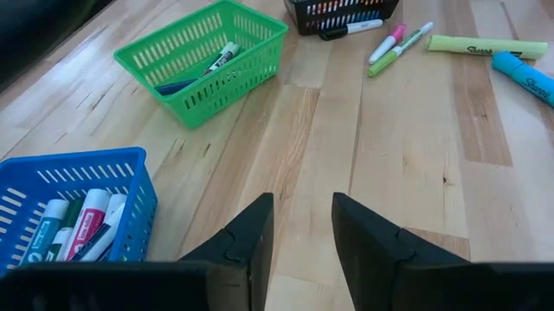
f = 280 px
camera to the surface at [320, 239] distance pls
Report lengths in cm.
Estimated at 21.3 cm.
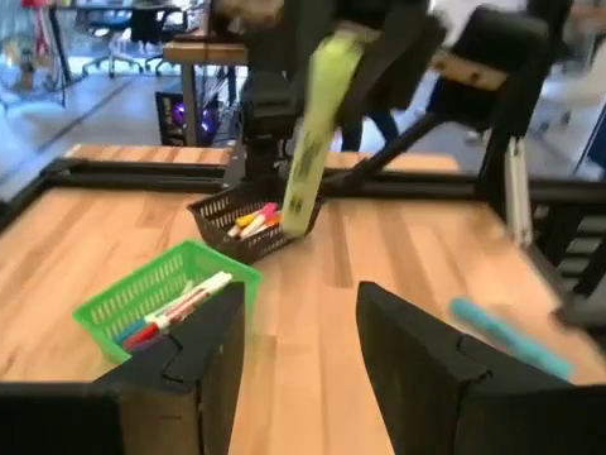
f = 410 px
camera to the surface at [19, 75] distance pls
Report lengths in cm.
Estimated at 375.0 cm.
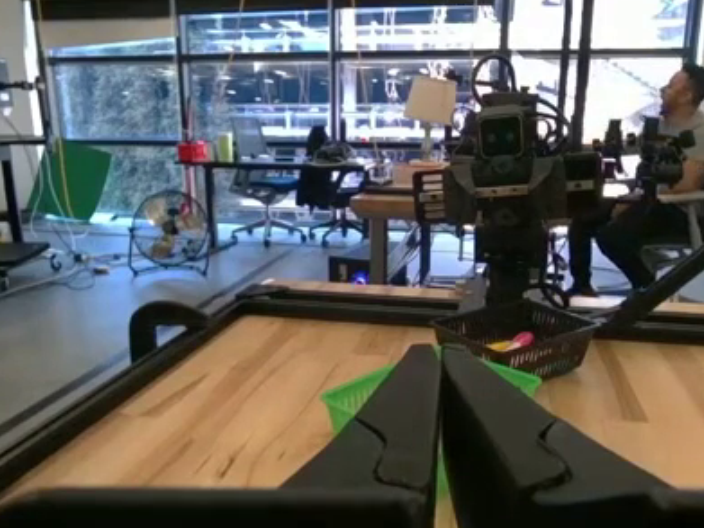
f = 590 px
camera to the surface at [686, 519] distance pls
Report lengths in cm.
Estimated at 3.4 cm.
